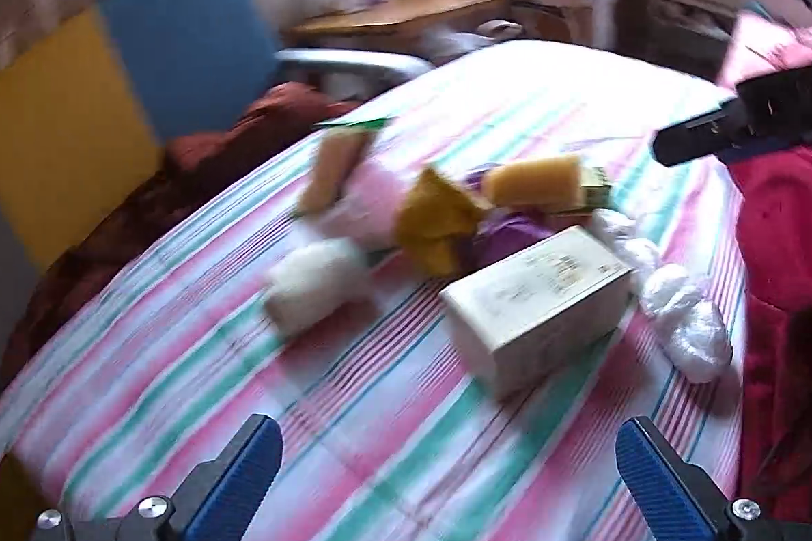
If the yellow sponge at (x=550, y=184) slid sideways at a constant speed, which way, right or left, would get it out of the photo later?
Left.
If this photo were printed and then turned round through a half circle, which side would the yellow sponge be on, right or left?
Left.
